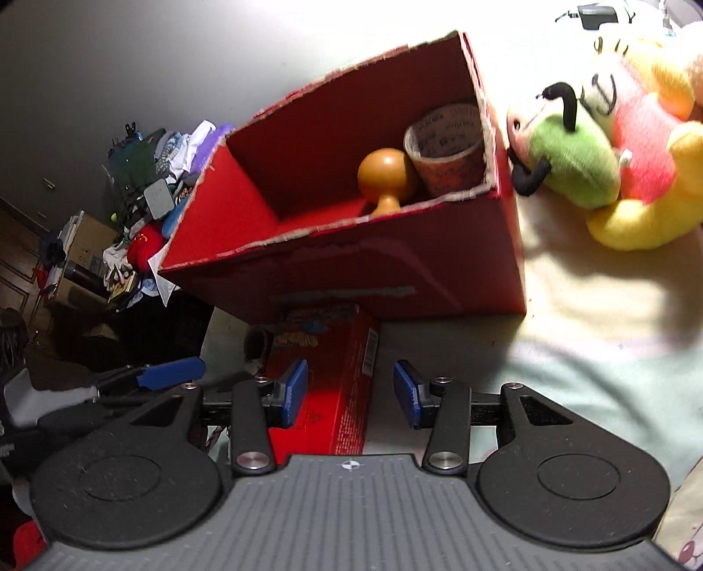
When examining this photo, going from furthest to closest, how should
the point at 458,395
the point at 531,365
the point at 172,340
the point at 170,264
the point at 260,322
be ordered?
1. the point at 172,340
2. the point at 260,322
3. the point at 170,264
4. the point at 531,365
5. the point at 458,395

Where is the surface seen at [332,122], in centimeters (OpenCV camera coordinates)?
(-2.4, -16.8, 30.8)

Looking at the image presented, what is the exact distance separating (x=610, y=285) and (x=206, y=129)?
2.713 ft

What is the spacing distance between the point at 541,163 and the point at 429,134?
0.133 metres

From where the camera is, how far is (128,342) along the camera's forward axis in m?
1.108

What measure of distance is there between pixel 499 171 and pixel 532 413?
4.06 inches

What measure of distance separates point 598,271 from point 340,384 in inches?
8.08

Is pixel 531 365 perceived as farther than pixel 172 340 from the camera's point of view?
No

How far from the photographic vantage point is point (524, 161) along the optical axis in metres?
0.221

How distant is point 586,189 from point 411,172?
0.516 ft

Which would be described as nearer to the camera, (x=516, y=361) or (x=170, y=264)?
(x=516, y=361)

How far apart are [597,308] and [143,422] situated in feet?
0.826

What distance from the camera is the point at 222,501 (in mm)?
43

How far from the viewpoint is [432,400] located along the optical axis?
0.094 metres

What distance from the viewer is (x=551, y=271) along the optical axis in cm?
21.3

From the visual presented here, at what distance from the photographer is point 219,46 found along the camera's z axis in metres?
0.562

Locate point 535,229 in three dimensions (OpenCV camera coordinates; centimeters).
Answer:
(14.5, -4.5, 23.5)

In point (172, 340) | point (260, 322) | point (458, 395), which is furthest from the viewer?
point (172, 340)

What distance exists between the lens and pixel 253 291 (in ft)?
0.842

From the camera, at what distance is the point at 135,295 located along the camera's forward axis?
27.71 inches

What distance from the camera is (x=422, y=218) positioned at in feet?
0.460

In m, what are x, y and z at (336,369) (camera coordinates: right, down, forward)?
(-0.013, 0.059, 0.225)
